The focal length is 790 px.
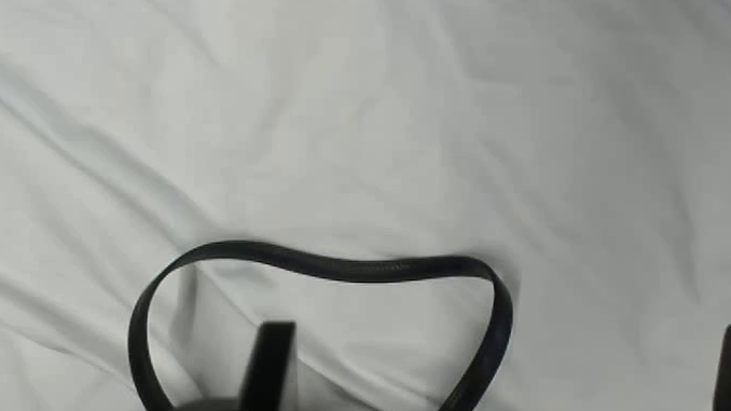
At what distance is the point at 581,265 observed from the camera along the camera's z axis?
0.471 meters

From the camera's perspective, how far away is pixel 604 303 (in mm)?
470

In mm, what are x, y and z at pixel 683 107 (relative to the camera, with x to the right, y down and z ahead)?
(178, -55, 448)

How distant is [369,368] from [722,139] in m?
0.250

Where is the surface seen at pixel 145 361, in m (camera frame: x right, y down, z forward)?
(-0.126, 0.089, 0.446)

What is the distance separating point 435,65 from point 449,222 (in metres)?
0.095

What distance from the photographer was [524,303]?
0.480m

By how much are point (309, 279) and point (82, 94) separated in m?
0.193

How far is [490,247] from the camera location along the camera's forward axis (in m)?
0.481

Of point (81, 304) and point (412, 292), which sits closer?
point (412, 292)

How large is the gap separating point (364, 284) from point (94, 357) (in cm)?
20.1

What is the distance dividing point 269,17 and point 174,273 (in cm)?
17.7

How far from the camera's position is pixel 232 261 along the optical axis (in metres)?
0.513

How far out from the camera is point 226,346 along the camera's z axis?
52.3 centimetres

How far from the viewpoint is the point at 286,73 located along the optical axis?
0.492m

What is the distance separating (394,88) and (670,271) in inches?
7.66

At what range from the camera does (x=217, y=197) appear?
1.679ft

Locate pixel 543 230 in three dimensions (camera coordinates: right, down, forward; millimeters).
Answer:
(106, 15, 473)

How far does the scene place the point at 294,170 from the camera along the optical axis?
500 millimetres

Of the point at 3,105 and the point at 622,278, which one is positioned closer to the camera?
the point at 622,278
